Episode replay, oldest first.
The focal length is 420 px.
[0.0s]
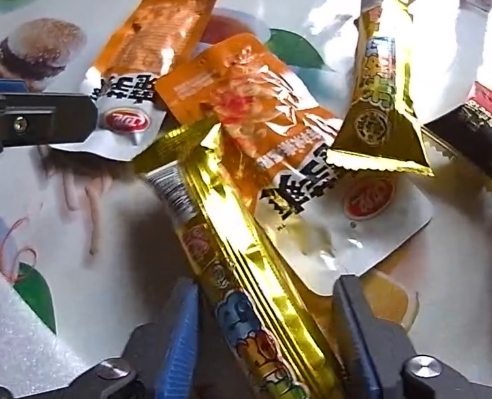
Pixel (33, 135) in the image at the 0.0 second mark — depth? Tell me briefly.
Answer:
Roughly 5.0 inches.
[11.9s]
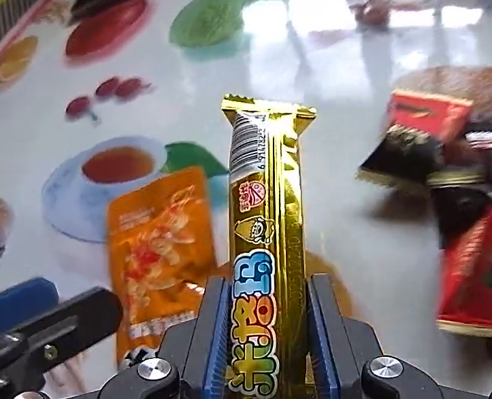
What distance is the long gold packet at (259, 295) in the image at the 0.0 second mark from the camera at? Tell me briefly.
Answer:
4.3 inches.
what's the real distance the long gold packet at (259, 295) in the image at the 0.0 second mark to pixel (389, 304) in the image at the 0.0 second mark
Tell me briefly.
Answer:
My estimate is 1.7 inches.
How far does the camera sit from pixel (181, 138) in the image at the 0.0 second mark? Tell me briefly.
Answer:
Maybe 5.3 inches.
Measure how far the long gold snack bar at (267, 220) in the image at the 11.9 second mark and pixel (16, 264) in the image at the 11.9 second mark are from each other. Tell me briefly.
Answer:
That's roughly 6.5 inches.
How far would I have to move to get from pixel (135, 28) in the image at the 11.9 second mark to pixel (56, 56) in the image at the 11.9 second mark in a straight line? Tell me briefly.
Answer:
Somewhere around 3.3 inches.
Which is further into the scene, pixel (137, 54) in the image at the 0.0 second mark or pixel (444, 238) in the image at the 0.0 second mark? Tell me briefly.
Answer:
Pixel (137, 54) in the image at the 0.0 second mark is deeper.
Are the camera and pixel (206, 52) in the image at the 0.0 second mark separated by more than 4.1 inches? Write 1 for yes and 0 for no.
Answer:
1
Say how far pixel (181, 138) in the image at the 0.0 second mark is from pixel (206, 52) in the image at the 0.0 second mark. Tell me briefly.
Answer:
I'd say 2.8 inches.
